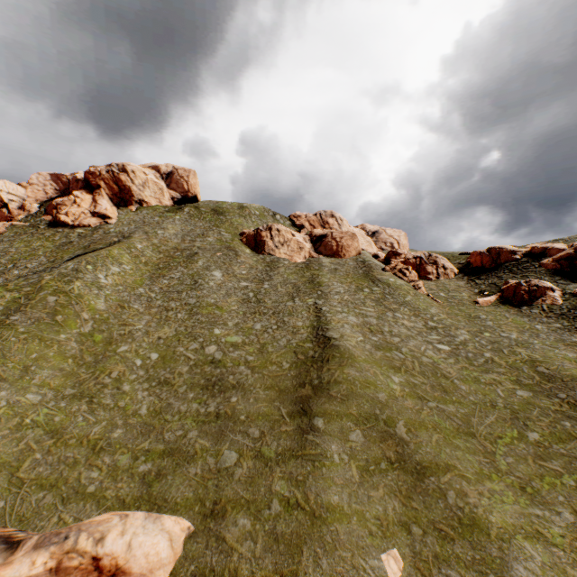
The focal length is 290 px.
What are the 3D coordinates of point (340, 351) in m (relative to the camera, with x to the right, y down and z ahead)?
(5.02, 6.06, 27.92)

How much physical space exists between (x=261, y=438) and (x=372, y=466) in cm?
753

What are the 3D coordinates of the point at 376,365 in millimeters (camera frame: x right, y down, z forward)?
(8122, 7122, 26656)

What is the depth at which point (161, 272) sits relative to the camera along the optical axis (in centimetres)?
4528

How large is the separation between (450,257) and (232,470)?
6274 centimetres

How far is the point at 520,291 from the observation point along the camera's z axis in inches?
1576

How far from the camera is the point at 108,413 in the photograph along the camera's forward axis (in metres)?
23.0

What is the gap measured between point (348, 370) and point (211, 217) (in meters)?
56.0

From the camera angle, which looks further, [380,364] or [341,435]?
[380,364]

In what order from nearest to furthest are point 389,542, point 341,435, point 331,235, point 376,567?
1. point 376,567
2. point 389,542
3. point 341,435
4. point 331,235

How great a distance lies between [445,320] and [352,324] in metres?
12.8

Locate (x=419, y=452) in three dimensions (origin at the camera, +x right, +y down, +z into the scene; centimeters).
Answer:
(858, 1071, 1888)

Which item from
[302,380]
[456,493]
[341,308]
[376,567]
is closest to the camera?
[376,567]

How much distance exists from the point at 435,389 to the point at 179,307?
30080mm

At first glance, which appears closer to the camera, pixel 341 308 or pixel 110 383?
pixel 110 383

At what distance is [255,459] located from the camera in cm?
1888

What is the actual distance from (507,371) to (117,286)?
1800 inches

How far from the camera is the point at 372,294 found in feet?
135

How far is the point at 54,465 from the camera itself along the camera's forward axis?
61.8 feet

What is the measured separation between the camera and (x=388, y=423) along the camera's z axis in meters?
20.9

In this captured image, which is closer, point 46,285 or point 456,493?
point 456,493

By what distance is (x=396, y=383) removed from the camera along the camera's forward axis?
24.8 metres

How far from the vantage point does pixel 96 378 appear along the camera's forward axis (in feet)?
85.5
